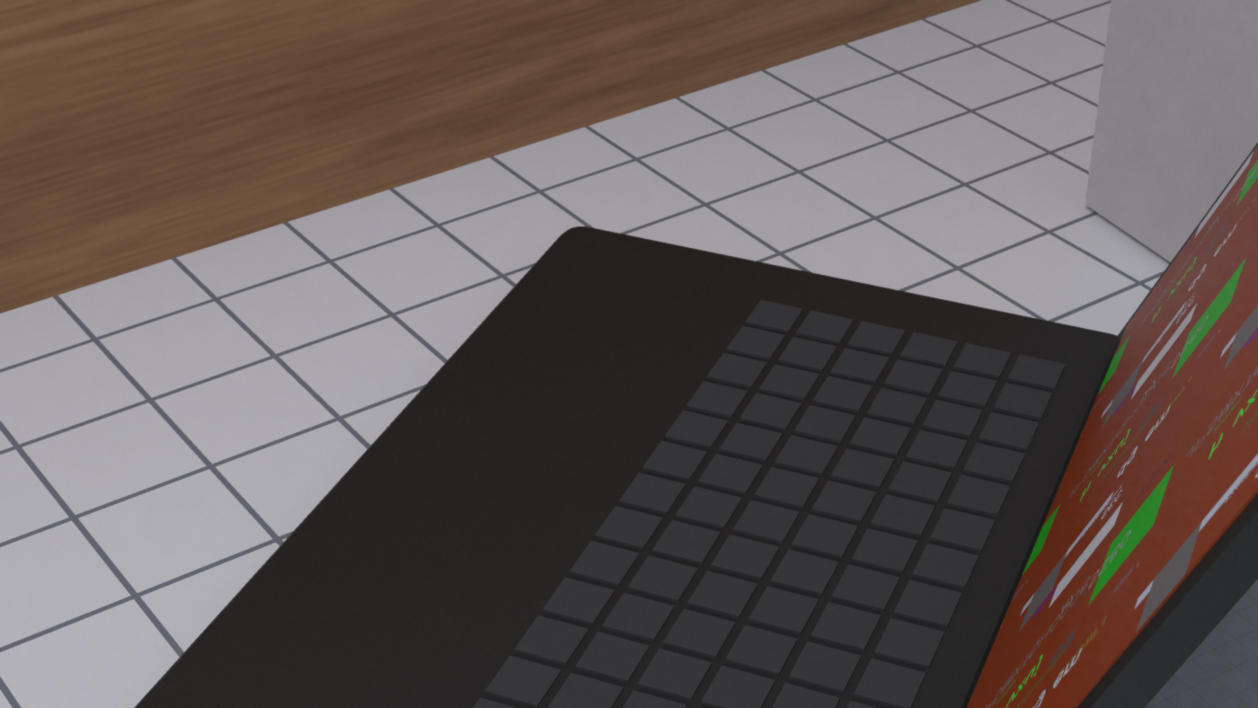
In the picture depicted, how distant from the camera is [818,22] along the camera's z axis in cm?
96.2

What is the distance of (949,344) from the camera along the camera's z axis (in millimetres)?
732

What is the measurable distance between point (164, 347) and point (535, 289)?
136mm

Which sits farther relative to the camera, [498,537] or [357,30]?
[357,30]

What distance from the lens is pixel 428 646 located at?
0.601 m

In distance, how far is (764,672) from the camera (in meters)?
0.591

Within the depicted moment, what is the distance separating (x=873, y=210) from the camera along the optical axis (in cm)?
84.4

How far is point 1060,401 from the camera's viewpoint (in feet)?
2.310

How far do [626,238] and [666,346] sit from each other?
0.077 metres

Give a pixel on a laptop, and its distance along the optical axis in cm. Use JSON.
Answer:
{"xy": [776, 500], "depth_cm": 65.7}

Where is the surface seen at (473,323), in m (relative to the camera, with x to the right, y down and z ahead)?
(-0.057, -0.011, 0.775)

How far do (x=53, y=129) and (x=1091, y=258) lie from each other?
0.393m

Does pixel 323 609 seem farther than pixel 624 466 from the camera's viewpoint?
No

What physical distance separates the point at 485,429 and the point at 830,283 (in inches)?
5.99

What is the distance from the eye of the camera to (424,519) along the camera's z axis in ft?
2.137

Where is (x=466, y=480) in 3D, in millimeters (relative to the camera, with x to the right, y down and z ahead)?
(-52, 40, 669)

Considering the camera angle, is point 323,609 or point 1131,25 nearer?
point 323,609

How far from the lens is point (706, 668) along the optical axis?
1.940 ft
